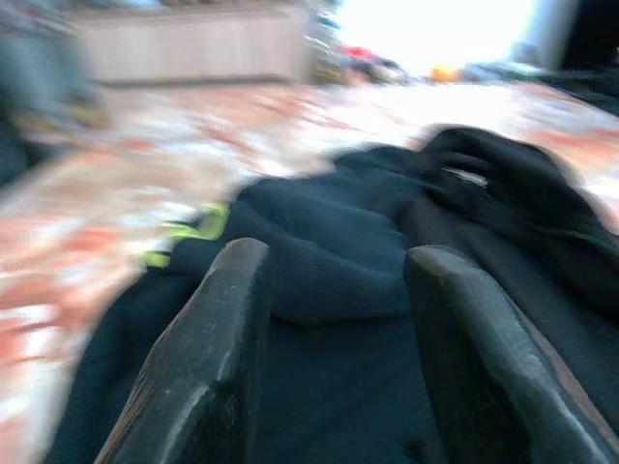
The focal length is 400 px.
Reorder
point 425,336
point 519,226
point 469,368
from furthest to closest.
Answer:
point 519,226, point 425,336, point 469,368

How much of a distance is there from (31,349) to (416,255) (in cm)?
25.5

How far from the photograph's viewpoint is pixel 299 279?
0.144 m

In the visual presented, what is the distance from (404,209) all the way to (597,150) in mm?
379

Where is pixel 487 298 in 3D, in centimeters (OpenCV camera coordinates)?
(3.0, 1.2, 6.7)

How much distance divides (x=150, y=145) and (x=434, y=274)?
558 millimetres

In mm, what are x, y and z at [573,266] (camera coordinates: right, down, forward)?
(143, 21, 216)

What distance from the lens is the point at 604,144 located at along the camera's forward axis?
49.4 cm

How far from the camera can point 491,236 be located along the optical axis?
0.251m

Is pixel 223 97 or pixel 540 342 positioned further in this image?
pixel 223 97

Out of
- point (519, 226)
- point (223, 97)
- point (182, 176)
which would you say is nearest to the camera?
point (519, 226)

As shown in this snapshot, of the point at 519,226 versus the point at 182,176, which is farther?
the point at 182,176

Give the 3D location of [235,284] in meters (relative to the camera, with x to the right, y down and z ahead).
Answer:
(-0.014, 0.010, 0.071)

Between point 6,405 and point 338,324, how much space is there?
190 mm

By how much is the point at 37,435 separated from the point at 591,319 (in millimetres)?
285

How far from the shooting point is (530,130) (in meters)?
0.553

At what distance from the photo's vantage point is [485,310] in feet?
0.214

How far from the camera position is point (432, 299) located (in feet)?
0.263

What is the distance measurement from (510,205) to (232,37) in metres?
0.912

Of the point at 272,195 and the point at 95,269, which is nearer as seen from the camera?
the point at 272,195

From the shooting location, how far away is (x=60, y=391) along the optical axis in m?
0.212

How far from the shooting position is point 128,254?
323 millimetres

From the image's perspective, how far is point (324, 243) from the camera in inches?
6.85
